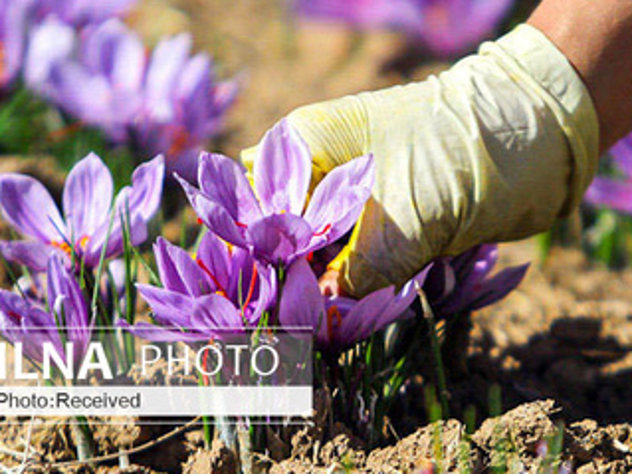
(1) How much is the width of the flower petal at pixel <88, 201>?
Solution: about 0.7 inches
